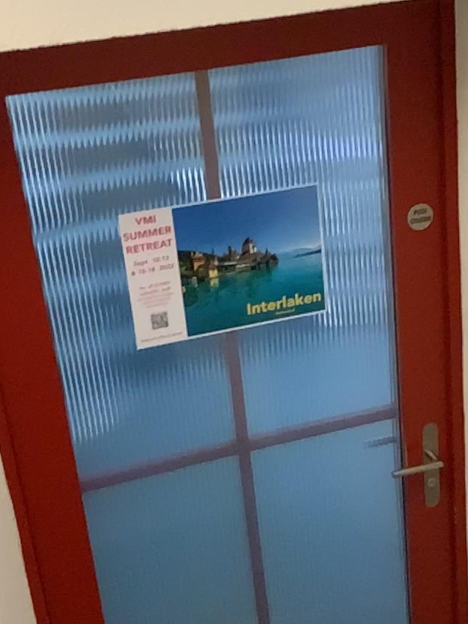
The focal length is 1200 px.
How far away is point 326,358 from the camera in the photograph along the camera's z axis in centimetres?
268

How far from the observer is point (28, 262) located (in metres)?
2.37

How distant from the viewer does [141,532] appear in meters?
2.72

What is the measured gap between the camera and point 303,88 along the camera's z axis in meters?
2.42

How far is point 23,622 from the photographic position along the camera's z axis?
2545 millimetres

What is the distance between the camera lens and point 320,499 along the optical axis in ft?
9.25

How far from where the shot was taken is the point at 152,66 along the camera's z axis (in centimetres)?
229

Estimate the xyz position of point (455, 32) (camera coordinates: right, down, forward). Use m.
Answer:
(0.44, -0.56, 2.37)

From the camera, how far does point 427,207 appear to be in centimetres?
254

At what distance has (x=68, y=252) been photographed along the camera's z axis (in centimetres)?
241

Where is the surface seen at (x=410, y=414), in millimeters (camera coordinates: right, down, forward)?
(413, 240, 2770)

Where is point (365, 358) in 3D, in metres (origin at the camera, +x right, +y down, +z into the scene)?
(0.30, 0.11, 2.70)
